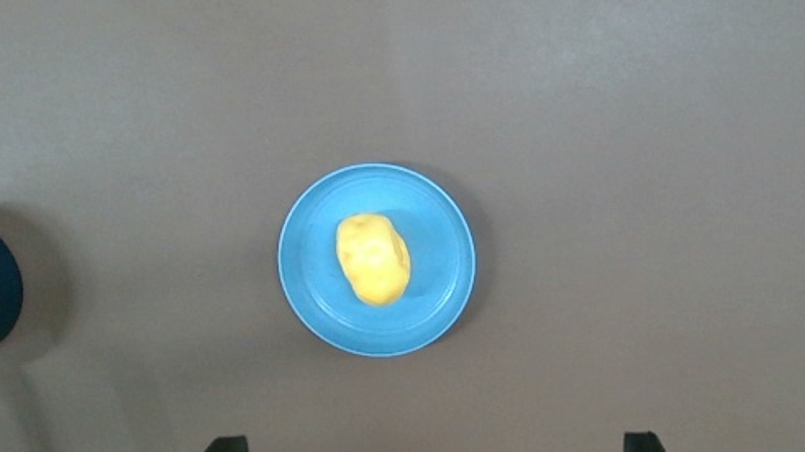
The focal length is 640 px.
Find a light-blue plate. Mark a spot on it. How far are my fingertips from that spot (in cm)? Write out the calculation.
Where the fingertips would meet: at (437, 444), depth ≈ 16.4 cm
Light-blue plate: at (422, 212), depth ≈ 63.4 cm
Ahead = object depth − fingertip depth = 63.4 − 16.4 = 47.0 cm
Right of the fingertips ≈ -4.6 cm
Down from the fingertips ≈ -6.2 cm
Distance = √(ahead² + right² + down²) = √(47.0² + (-4.6)² + (-6.2)²) = 47.6 cm
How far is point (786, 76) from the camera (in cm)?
61.4
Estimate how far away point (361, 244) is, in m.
0.587
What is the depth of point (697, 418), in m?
0.670
